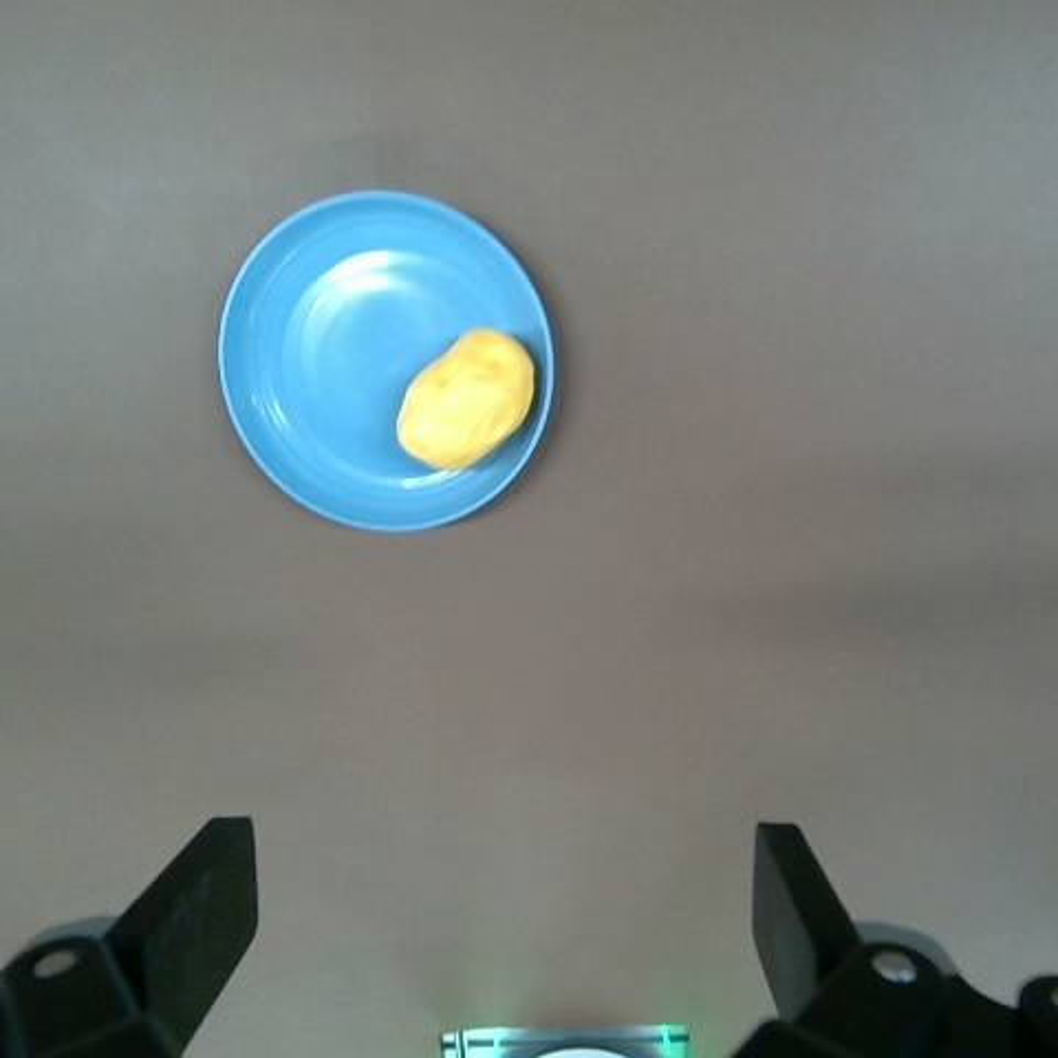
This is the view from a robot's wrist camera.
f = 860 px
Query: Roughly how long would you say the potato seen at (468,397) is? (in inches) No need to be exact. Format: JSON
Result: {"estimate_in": 3}
